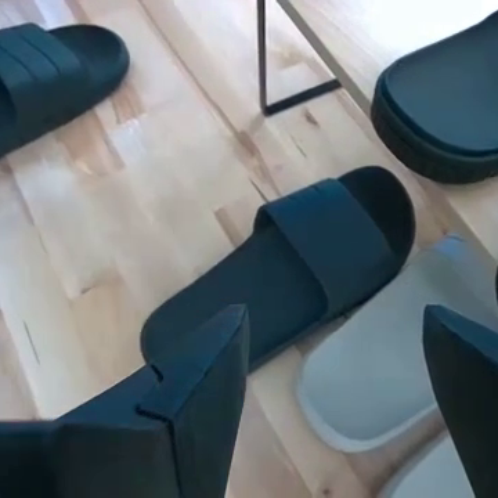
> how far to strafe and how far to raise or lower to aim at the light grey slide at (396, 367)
53 mm to the right / 138 mm down
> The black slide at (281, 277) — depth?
roughly 324 mm
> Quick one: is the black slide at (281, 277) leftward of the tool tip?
yes
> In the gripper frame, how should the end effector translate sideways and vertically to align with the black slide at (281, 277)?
29 mm to the left / 77 mm down
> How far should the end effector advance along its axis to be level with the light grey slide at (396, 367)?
roughly 178 mm
